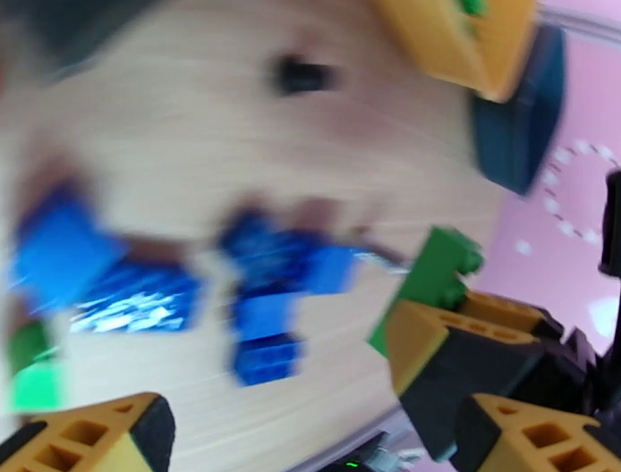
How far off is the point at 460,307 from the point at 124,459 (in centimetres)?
15.7

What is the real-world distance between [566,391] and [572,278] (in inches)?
21.75

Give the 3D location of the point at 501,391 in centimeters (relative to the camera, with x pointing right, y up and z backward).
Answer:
(6.4, -5.2, -10.5)

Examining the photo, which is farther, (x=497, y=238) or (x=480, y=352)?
(x=497, y=238)

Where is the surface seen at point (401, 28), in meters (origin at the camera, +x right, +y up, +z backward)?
(0.060, 0.138, -0.216)

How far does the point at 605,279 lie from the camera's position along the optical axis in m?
0.471

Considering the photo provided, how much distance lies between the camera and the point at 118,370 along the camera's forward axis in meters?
0.183

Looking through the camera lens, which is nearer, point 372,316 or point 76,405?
point 76,405

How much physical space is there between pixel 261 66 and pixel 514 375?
7.03 inches

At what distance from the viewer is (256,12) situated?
163mm

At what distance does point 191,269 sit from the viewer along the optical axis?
19.6 centimetres

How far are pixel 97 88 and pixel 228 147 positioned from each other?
0.249 ft

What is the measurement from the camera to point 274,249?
0.205 m

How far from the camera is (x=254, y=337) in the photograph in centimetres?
22.7

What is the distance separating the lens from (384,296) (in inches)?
14.02

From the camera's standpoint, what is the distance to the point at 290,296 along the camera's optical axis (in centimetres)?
23.4

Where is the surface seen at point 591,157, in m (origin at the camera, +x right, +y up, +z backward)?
(0.472, 0.130, -0.479)

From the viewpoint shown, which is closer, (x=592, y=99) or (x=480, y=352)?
(x=480, y=352)

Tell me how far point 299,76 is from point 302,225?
3.91 inches

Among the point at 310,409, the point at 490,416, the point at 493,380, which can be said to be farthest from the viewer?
the point at 310,409

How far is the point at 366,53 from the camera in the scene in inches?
8.81

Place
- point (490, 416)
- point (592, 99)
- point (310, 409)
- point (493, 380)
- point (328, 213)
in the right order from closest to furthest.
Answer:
point (490, 416), point (493, 380), point (328, 213), point (310, 409), point (592, 99)
